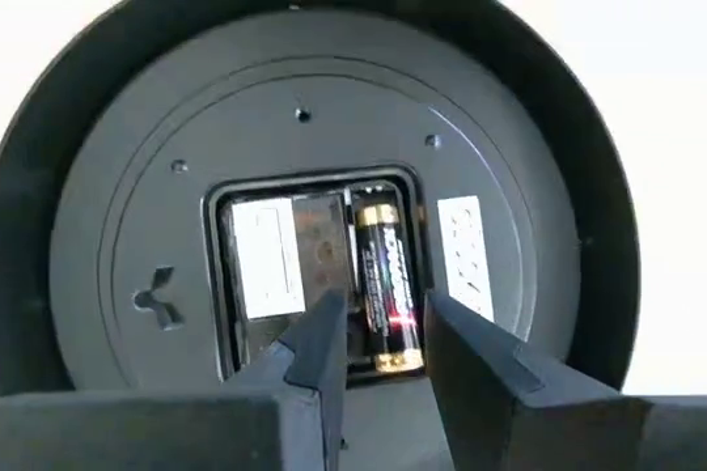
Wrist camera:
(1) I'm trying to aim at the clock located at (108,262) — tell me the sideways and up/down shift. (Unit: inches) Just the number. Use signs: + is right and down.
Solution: -3.5, 0.0
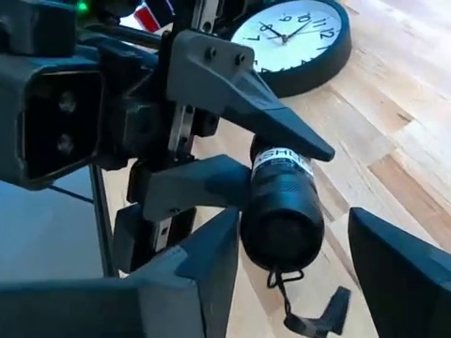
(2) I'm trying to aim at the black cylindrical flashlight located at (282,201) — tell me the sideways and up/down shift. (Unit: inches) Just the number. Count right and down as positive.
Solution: -0.3, -0.5
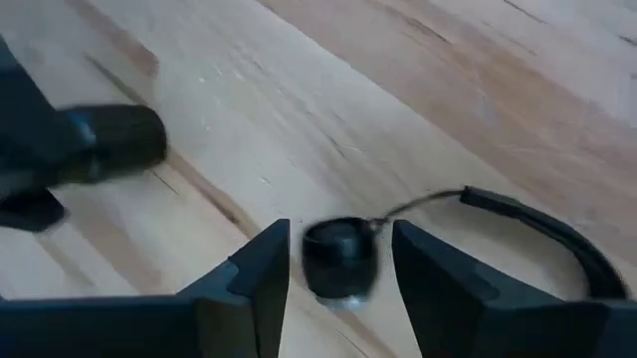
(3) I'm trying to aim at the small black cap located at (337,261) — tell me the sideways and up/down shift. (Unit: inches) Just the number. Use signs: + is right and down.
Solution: -0.1, 0.6
